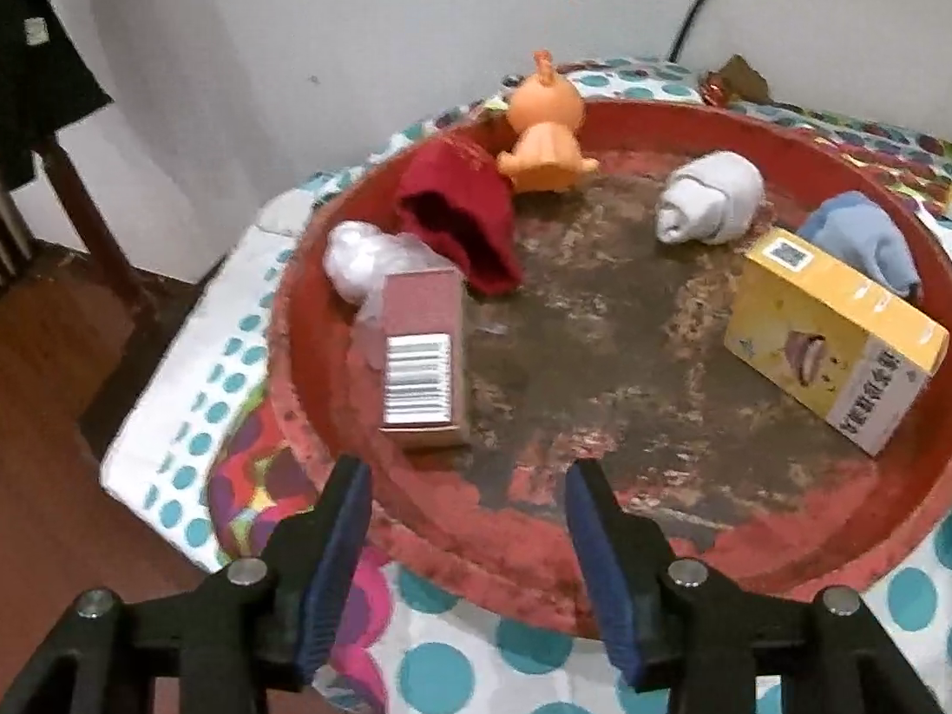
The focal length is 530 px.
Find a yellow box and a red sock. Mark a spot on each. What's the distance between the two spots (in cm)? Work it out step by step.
Yellow box: at (831, 355), depth ≈ 16.3 cm
Red sock: at (460, 214), depth ≈ 23.9 cm
Difference across the image ≈ 15.1 cm
Depth difference = 23.9 − 16.3 = 7.6 cm
Straight-line distance = √(difference across the image² + depth difference²) = √(15.1² + 7.6²) = 16.9 cm
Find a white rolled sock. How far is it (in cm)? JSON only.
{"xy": [707, 197], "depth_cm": 24.5}
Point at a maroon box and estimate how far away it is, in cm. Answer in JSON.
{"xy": [421, 359], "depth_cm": 18.8}
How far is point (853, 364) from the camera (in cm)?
15.6
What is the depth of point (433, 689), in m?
0.137
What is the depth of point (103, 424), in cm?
44.3
